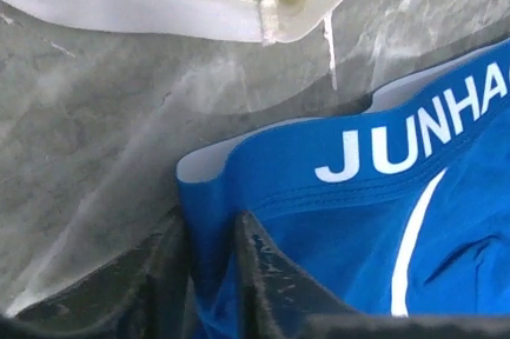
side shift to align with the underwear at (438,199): right 8.9 cm
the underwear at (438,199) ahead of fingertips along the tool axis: 3.6 cm
